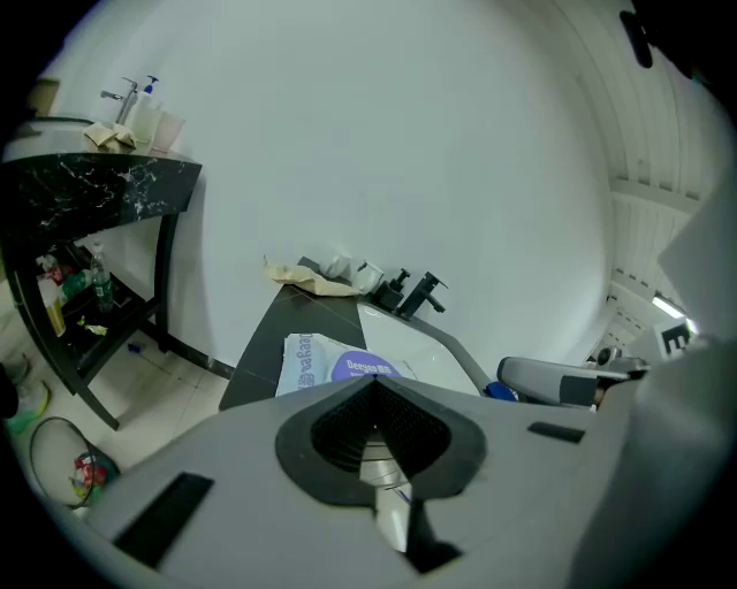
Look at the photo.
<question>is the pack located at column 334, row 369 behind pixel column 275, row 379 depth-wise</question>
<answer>yes</answer>
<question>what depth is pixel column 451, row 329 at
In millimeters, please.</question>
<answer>I'd say 799 mm.</answer>
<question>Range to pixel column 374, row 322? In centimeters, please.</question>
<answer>Pixel column 374, row 322 sits about 48.3 cm away.</answer>
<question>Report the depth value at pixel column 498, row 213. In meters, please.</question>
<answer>Its depth is about 0.565 m.</answer>
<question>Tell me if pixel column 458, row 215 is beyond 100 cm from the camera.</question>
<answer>no</answer>
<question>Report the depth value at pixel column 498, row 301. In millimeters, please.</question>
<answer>Close to 788 mm.</answer>
